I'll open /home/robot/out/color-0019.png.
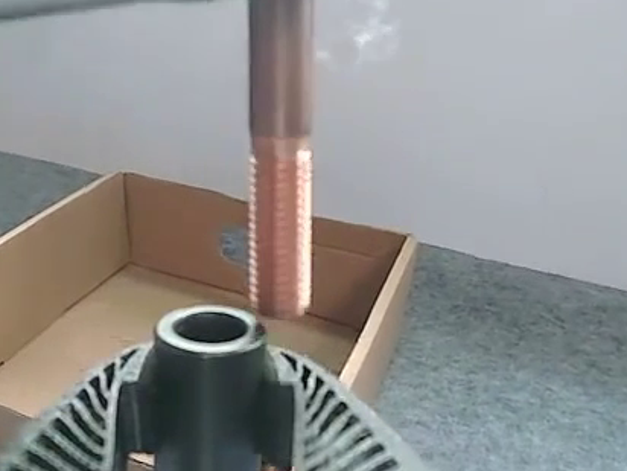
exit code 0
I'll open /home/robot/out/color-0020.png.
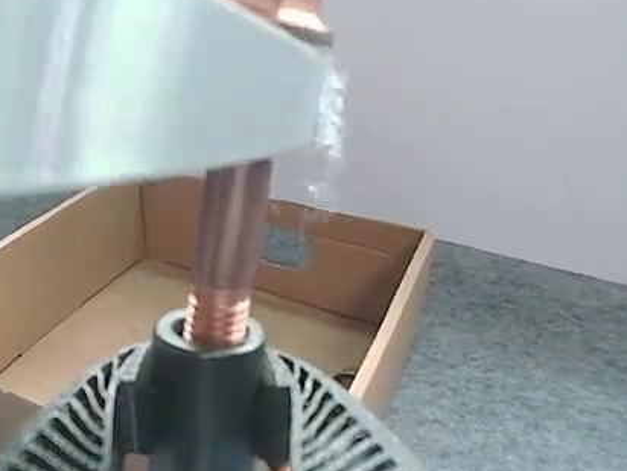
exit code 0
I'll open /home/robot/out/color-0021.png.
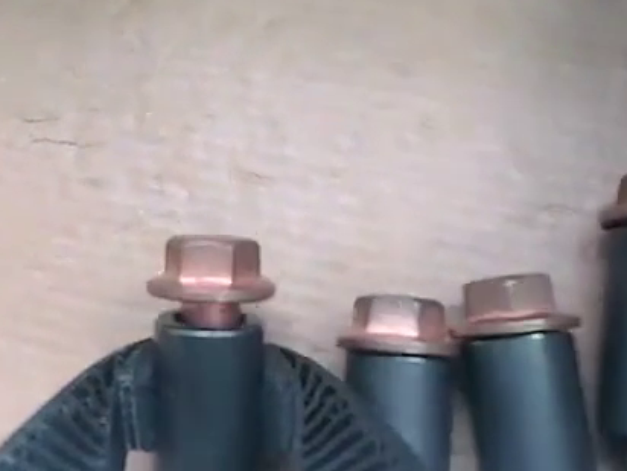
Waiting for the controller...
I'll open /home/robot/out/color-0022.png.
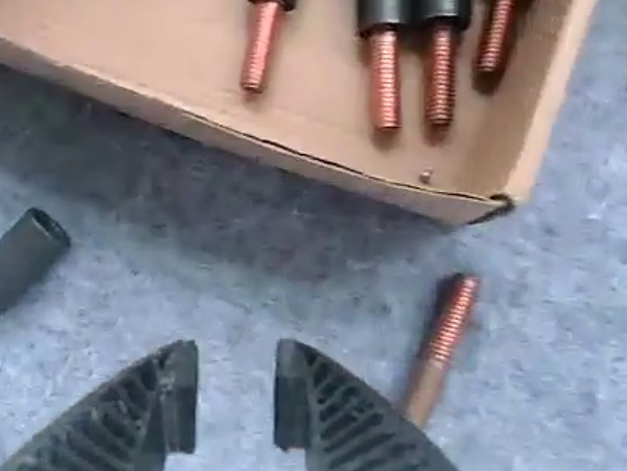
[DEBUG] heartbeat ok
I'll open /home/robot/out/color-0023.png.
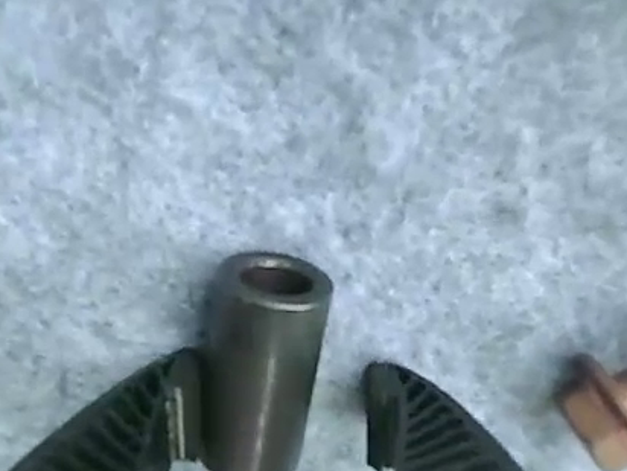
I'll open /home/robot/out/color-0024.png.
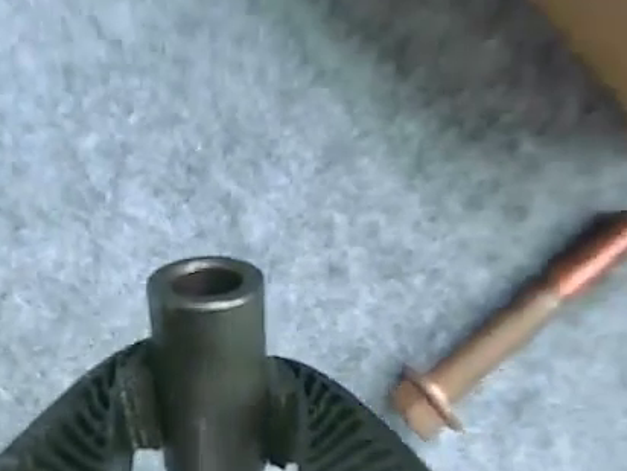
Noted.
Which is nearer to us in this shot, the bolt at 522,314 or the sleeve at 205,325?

The sleeve.

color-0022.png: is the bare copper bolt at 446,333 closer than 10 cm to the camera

No.

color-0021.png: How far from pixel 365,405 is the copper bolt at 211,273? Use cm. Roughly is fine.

3 cm.

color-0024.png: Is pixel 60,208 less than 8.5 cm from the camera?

No.

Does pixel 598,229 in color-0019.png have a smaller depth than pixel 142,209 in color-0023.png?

No.

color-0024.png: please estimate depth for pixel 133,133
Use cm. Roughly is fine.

17 cm.

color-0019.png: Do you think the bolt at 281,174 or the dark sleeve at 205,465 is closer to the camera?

The bolt.

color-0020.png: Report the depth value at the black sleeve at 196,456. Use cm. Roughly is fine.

11 cm.

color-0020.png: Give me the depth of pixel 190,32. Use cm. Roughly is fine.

7 cm.

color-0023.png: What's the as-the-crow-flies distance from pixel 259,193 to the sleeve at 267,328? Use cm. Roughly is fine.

3 cm.

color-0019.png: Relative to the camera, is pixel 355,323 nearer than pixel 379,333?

No.

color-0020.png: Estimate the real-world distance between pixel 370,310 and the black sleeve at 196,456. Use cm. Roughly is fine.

29 cm.

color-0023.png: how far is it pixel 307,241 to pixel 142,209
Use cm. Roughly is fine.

3 cm.

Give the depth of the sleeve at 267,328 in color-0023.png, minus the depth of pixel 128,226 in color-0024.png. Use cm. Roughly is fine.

-6 cm.

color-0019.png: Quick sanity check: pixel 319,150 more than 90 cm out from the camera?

No.

